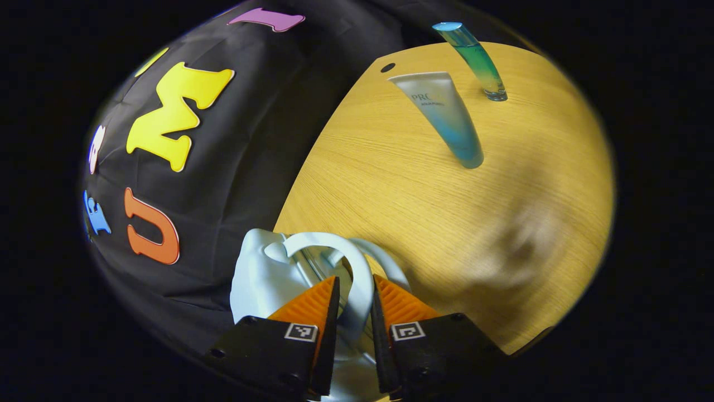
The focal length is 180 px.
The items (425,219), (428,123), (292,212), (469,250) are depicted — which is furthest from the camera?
(292,212)

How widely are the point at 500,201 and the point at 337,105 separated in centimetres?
53.7

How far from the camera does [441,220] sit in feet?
0.59

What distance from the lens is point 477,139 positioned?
0.424 ft

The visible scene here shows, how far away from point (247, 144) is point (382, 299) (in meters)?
0.50

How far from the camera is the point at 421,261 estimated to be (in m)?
0.18

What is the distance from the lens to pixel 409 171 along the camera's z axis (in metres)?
0.23

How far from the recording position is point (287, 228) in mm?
463

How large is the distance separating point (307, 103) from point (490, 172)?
0.50 metres

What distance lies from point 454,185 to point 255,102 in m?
0.50

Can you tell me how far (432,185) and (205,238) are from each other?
652mm

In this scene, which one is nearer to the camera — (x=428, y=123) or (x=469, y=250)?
(x=469, y=250)

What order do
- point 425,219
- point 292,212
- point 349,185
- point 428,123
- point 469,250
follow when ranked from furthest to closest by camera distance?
point 292,212, point 349,185, point 428,123, point 425,219, point 469,250

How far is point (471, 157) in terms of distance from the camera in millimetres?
148

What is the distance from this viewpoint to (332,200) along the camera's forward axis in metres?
0.34

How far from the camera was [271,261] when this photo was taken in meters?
0.15

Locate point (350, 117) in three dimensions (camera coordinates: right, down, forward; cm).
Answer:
(-1.4, -25.4, 40.5)

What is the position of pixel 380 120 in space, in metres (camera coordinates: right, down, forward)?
(0.050, -0.191, 0.315)

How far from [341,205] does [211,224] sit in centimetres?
45.2

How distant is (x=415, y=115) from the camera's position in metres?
0.25

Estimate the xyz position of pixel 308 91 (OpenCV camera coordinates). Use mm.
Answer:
(-137, -374, 408)

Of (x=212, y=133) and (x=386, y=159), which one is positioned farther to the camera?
(x=212, y=133)

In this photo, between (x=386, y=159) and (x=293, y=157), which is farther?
(x=293, y=157)
